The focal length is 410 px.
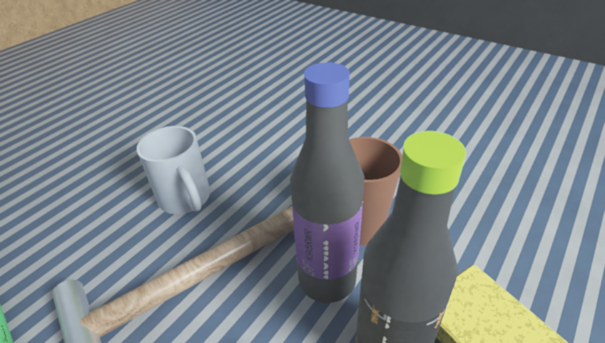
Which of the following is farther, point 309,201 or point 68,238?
point 68,238

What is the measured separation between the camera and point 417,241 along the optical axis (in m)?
0.227

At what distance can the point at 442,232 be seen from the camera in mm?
228

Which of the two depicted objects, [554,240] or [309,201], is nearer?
[309,201]

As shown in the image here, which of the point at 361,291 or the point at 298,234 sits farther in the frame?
the point at 298,234

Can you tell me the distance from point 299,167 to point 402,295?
0.393 feet

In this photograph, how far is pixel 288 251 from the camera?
44.6 centimetres

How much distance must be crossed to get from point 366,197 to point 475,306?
13.4 cm

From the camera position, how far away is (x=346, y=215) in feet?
1.048

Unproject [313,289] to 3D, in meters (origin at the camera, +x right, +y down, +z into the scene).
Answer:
(0.011, 0.112, 0.387)

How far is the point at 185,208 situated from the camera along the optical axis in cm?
49.1

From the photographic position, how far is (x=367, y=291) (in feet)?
0.881

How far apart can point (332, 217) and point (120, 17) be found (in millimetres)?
938

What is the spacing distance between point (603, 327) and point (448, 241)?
0.818 ft

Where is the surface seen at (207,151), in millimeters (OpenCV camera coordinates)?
(-136, -28, 586)

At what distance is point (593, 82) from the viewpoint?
26.98 inches

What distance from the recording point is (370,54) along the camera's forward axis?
2.619ft
